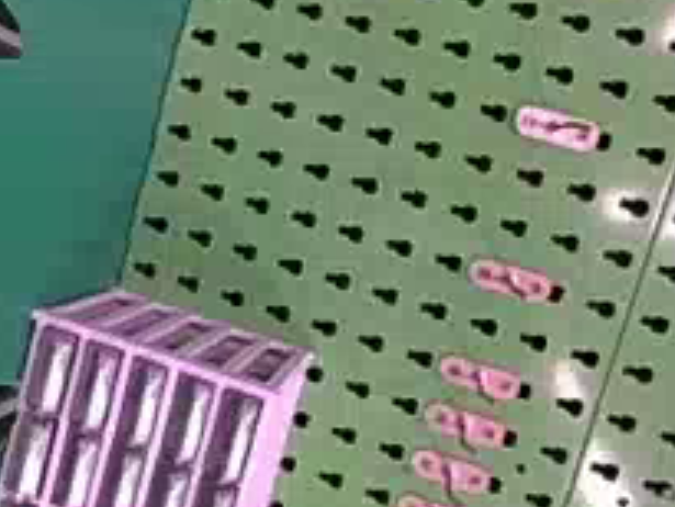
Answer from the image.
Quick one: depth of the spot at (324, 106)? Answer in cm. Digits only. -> 69.9
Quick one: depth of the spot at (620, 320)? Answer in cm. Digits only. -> 67.5
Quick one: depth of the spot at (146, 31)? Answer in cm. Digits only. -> 64.1
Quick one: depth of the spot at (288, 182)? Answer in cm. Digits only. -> 71.3
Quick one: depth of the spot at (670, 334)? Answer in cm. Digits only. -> 67.0
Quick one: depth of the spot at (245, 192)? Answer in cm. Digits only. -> 72.0
